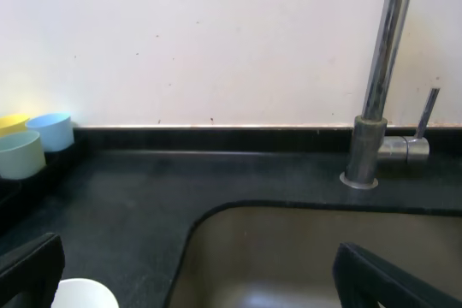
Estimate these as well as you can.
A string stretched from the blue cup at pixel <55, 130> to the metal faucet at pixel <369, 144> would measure 0.485 metres.
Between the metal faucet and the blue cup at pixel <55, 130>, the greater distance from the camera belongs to the blue cup.
